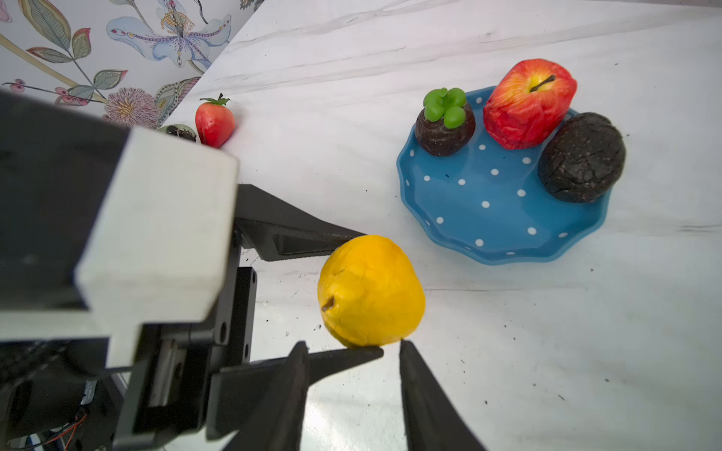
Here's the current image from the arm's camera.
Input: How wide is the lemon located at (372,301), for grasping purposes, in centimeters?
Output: 4.6
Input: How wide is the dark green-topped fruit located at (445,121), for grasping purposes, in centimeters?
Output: 6.0
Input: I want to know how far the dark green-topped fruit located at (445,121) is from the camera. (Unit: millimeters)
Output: 252
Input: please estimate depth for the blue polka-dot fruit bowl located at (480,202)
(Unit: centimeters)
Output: 26.7
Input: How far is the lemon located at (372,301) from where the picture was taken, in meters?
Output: 0.107
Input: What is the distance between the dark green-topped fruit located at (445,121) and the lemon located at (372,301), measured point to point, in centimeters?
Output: 20.8
